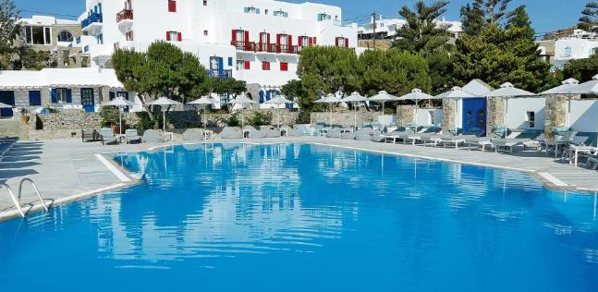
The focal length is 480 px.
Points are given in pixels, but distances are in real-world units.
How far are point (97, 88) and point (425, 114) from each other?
901 inches

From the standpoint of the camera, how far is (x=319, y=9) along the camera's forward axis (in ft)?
158

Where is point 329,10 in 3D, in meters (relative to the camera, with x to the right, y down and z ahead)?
(3.10, -14.02, 49.10)

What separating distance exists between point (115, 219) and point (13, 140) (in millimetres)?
15526

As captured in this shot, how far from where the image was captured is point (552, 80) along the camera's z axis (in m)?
32.4

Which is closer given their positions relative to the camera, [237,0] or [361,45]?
[237,0]

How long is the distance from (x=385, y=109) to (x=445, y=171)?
21.3 meters

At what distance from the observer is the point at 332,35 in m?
45.4

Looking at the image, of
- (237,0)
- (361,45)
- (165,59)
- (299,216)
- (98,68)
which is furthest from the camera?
(361,45)

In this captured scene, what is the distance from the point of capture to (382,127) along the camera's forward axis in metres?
24.2

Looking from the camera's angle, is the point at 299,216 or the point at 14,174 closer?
the point at 299,216

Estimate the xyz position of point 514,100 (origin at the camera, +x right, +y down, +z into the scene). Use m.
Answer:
(9.55, -2.05, 21.84)

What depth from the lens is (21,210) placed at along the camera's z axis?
8179mm

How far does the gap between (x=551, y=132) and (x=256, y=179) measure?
39.7 feet

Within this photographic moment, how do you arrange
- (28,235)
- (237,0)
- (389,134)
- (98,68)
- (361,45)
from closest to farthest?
1. (28,235)
2. (389,134)
3. (98,68)
4. (237,0)
5. (361,45)

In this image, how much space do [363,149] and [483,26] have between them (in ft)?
81.4

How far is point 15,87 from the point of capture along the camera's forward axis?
30.9 m

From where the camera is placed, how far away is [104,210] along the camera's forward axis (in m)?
8.88

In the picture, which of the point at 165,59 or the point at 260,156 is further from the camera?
the point at 165,59

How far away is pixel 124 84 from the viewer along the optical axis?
2631cm

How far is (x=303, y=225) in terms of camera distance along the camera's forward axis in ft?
26.4

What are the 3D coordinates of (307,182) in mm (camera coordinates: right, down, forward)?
(193, 921, 12112)

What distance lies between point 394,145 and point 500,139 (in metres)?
4.42
